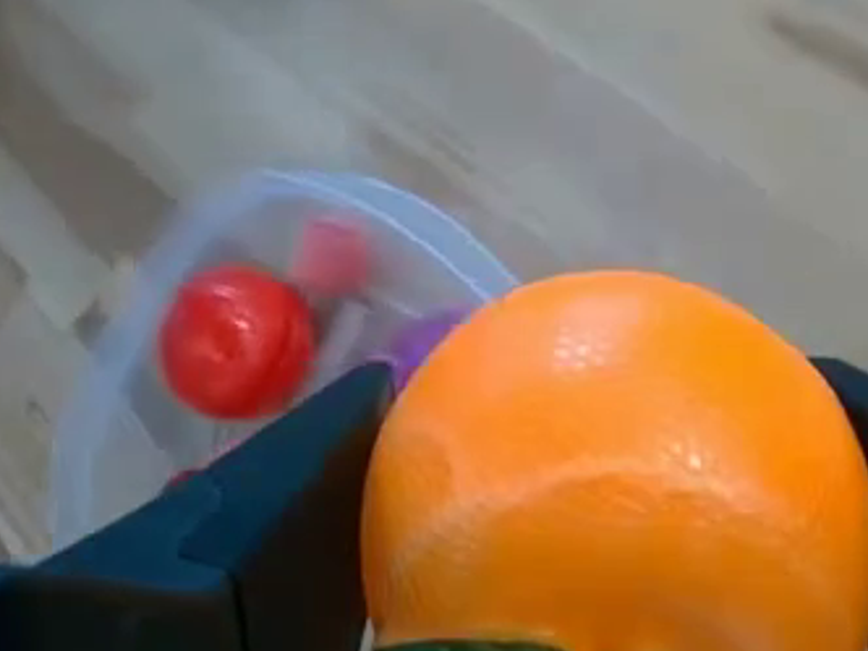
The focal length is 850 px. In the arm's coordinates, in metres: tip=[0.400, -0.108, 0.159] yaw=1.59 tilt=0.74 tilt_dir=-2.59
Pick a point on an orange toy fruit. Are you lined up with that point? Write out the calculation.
Orange toy fruit: pixel (620, 487)
Where the gripper would land if it went straight down: (610, 400)
Gap right in the picture ≈ 0.013 m
Gap up in the picture ≈ -0.010 m
Picture right, in the arm's axes = (cos(yaw), sin(yaw)) = (cos(1.59), sin(1.59)) = (-0.019, 1.000)
Picture up, in the arm's axes = (-sin(yaw), cos(yaw)) = (-1.000, -0.019)
Move = gap right × picture right + gap up × picture up = 0.013 × (-0.019, 1.000) + (-0.010) × (-1.000, -0.019) = (0.010, 0.013) m
Target = tip + move = (0.400, -0.108) + (0.010, 0.013) = (0.410, -0.095) m
Length of the move = √(0.010² + 0.013²) = 0.016 m
Lined up (within 0.02 m)? 0.016 < 0.02, so yes
